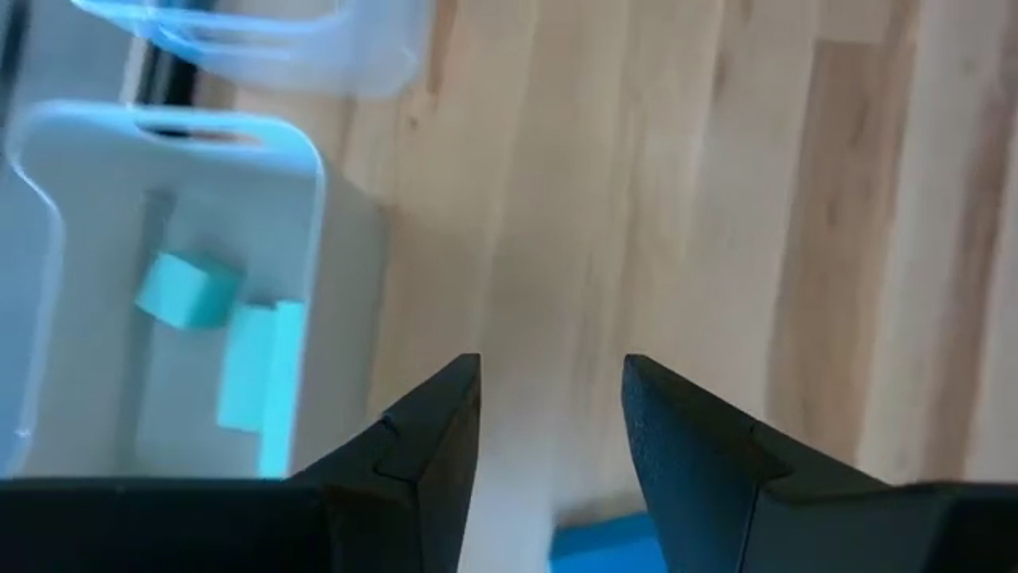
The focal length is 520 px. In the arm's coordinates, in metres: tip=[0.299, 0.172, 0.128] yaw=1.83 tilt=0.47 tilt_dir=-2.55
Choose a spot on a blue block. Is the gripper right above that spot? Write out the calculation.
Blue block: at (613, 546)
Going straight down, the gripper lands at: (582, 360)
Error right in the picture ≈ 0.012 m
Error up in the picture ≈ -0.075 m
Picture right, in the arm's axes = (cos(yaw), sin(yaw)) = (cos(1.83), sin(1.83)) = (-0.256, 0.967)
Picture up, in the arm's axes = (-sin(yaw), cos(yaw)) = (-0.967, -0.256)
Move = error right × picture right + error up × picture up = 0.012 × (-0.256, 0.967) + (-0.075) × (-0.967, -0.256) = (0.069, 0.031) m
Goal = tip + move = (0.299, 0.172) + (0.069, 0.031) = (0.368, 0.203) m
Distance to move = √(0.069² + 0.031²) = 0.076 m
Lined up (within 0.02 m)? 0.076 ≥ 0.02, so no
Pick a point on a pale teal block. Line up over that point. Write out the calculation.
Pale teal block: at (193, 285)
Going straight down, the gripper lands at: (582, 360)
Error right in the picture ≈ -0.180 m
Error up in the picture ≈ 0.034 m
Picture right, in the arm's axes = (cos(yaw), sin(yaw)) = (cos(1.83), sin(1.83)) = (-0.256, 0.967)
Picture up, in the arm's axes = (-sin(yaw), cos(yaw)) = (-0.967, -0.256)
Move = error right × picture right + error up × picture up = -0.180 × (-0.256, 0.967) + 0.034 × (-0.967, -0.256) = (0.013, -0.183) m
Goal = tip + move = (0.299, 0.172) + (0.013, -0.183) = (0.312, -0.011) m
Distance to move = √(0.013² + (-0.183)²) = 0.183 m
Lined up to begin with (within 0.02 m)? 0.183 ≥ 0.02, so no
